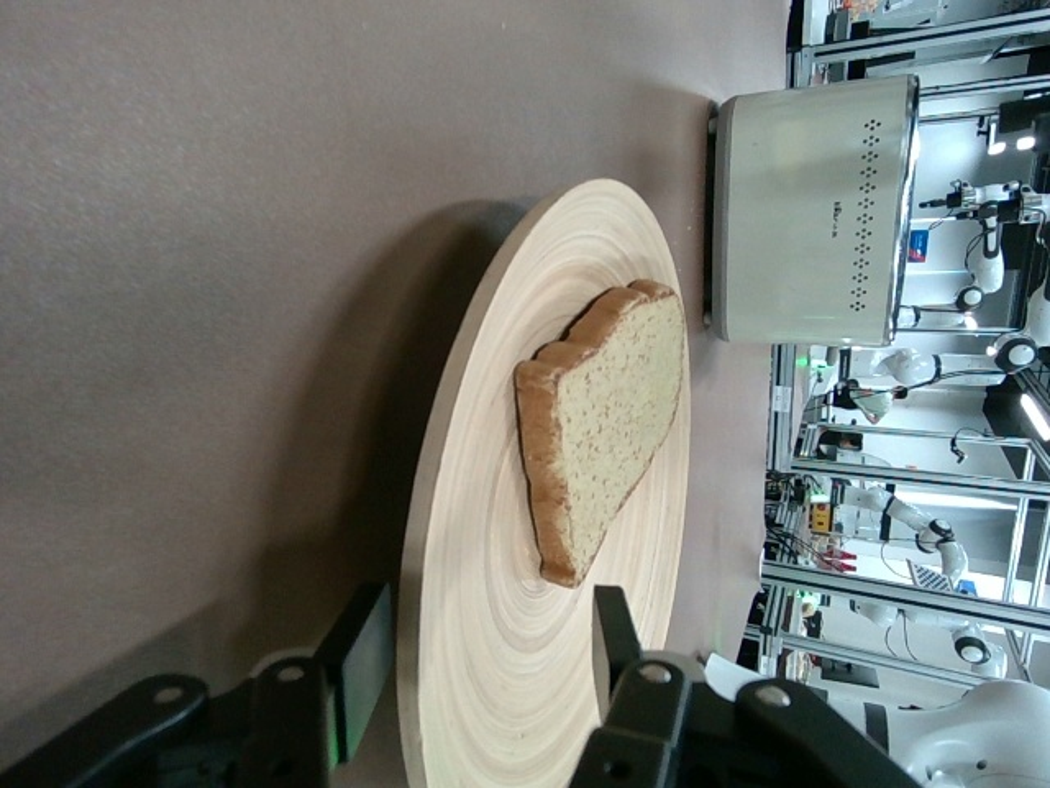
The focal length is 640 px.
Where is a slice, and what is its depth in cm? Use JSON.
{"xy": [599, 389], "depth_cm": 28.5}
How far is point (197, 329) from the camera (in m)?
0.148
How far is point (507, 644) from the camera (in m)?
0.267
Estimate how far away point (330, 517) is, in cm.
19.2
